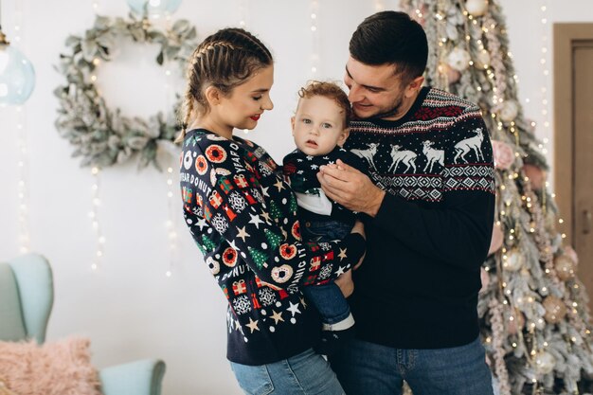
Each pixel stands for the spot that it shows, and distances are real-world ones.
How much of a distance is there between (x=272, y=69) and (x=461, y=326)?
2.61 feet

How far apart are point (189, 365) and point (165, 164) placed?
1069 millimetres

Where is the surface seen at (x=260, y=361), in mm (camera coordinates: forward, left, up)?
(1415, 77, -355)

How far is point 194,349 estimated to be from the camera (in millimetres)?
3449

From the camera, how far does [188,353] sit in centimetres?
345

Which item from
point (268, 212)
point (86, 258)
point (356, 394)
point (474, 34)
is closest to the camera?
point (268, 212)

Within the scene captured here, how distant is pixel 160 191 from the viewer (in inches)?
131

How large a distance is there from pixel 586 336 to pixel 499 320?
52cm

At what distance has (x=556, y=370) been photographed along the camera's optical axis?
2.96 meters

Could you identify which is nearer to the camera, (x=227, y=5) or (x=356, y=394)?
(x=356, y=394)

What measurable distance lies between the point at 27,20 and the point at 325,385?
8.35 feet

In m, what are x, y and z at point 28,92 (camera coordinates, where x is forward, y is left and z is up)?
(2.42, 0.99, 0.39)

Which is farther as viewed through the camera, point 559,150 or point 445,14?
point 559,150

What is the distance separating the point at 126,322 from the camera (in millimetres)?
3361

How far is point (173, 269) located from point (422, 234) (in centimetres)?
208

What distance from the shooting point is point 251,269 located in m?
1.38

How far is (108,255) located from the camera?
332cm

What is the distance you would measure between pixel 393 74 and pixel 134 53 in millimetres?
1968

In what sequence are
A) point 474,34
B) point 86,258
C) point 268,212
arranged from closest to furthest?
point 268,212, point 474,34, point 86,258

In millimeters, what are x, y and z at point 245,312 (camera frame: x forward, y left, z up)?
(1423, 110, -250)

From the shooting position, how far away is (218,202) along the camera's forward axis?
131cm

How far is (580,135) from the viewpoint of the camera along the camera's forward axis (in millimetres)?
3697

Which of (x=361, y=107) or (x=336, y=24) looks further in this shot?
(x=336, y=24)
